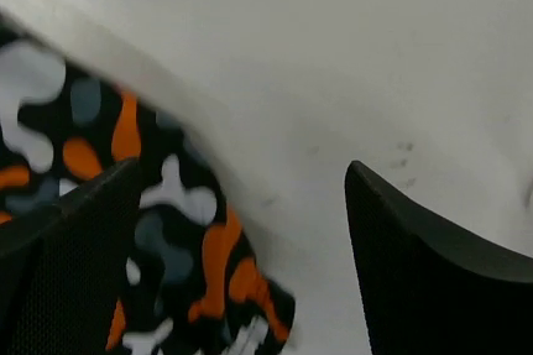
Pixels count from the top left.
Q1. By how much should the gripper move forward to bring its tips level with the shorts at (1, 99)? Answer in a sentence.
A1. Ignoring sideways offset, the shorts at (1, 99) are ahead of the fingertips along the gripper's axis by 0.073 metres.

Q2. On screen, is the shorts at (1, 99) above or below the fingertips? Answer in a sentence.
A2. In the shot, the shorts at (1, 99) is above the fingertips.

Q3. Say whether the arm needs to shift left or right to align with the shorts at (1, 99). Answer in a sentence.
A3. To reach the shorts at (1, 99), the hand has to go left.

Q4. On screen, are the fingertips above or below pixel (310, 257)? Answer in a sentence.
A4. The fingertips appear above pixel (310, 257) in the camera image.

